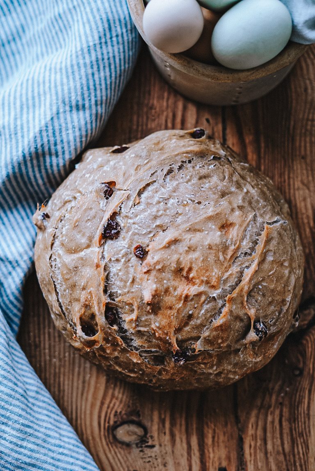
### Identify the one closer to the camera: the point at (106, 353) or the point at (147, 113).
point at (106, 353)

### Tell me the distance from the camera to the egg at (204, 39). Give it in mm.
488

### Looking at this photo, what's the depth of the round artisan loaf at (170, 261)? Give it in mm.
481

